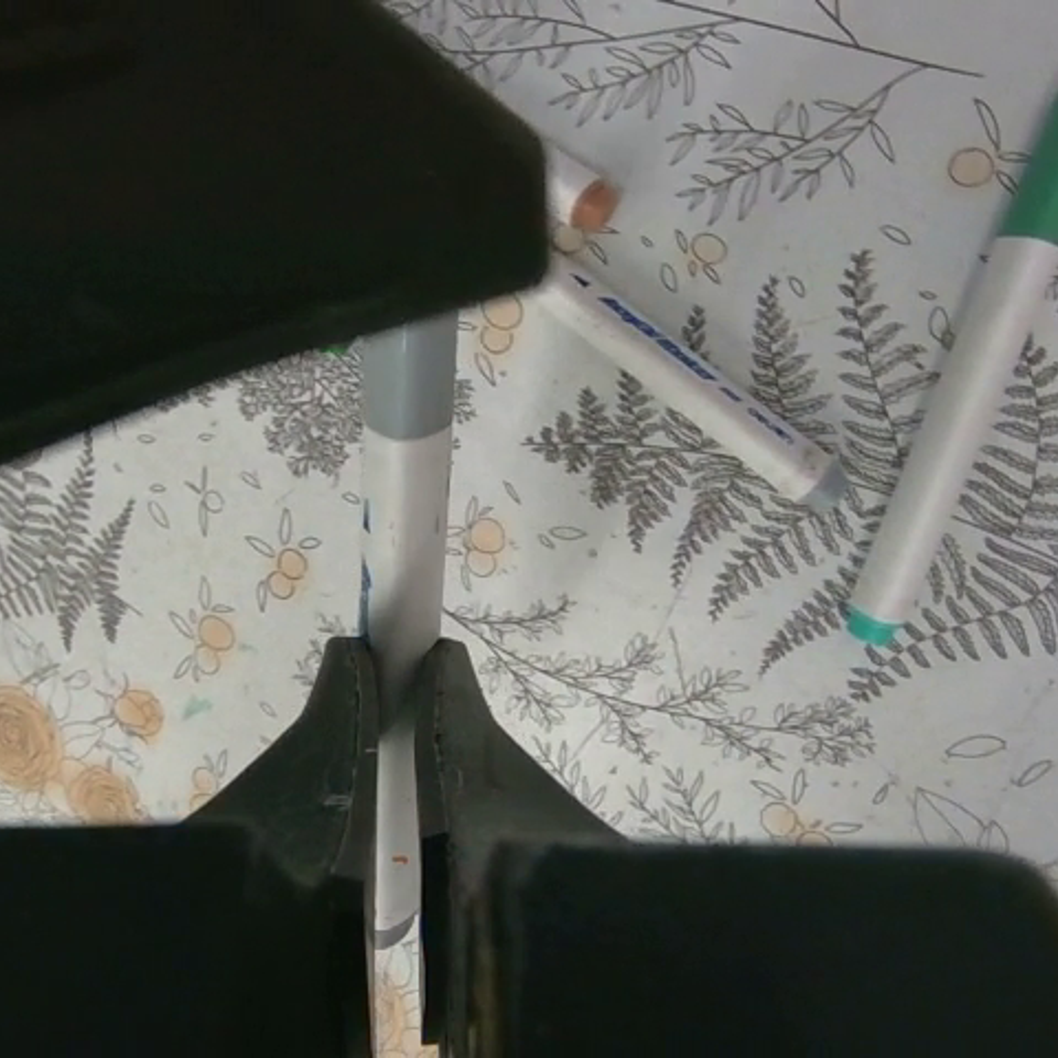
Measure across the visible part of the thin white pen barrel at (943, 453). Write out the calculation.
True span ~ 8.6 cm
Edges: (878, 621), (1028, 239)
Span in the image = sqrt((1028 - 878)**2 + (621 - 239)**2) = 410 px
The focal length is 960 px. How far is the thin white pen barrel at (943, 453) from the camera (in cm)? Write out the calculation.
Distance = focal length * true span / span in the image = 960 * 8.6 / 410 = 20.1 cm
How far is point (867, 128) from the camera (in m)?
0.21
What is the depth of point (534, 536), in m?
0.26
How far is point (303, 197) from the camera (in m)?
0.07
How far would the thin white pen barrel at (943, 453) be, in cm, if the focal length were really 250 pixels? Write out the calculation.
Distance = focal length * true span / span in the image = 250 * 8.6 / 410 = 5.2 cm
